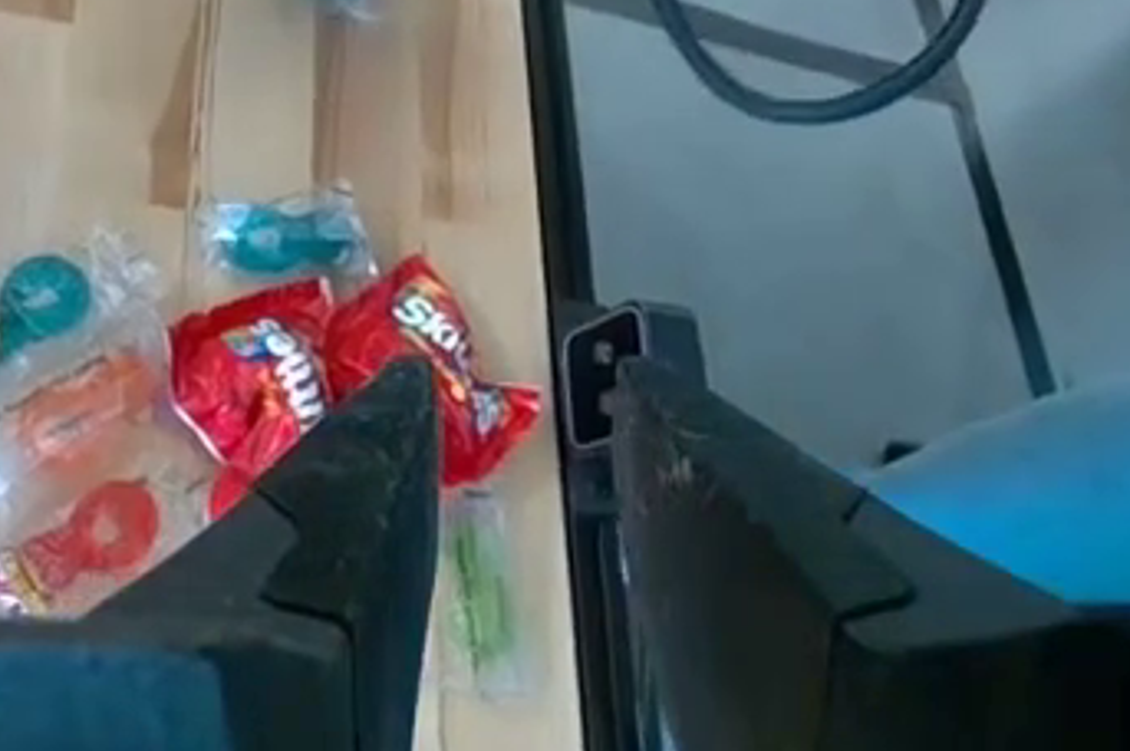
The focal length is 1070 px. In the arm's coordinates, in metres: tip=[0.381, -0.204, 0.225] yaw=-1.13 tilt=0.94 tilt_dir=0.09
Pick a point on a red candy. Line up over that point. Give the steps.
Red candy: at (252, 387)
Going straight down, the gripper lands at: (117, 672)
Gap right in the image ≈ 0.025 m
Gap up in the image ≈ 0.080 m
Image right, in the arm's axes = (cos(yaw), sin(yaw)) = (cos(-1.13), sin(-1.13)) = (0.427, -0.904)
Image up, in the arm's axes = (-sin(yaw), cos(yaw)) = (0.904, 0.427)
Move = gap right × image right + gap up × image up = 0.025 × (0.427, -0.904) + 0.080 × (0.904, 0.427) = (0.083, 0.012) m
New position = tip + move = (0.381, -0.204) + (0.083, 0.012) = (0.464, -0.192) m
Length of the move = √(0.083² + 0.012²) = 0.084 m
Lined up already (within 0.02 m)? 0.084 ≥ 0.02, so no
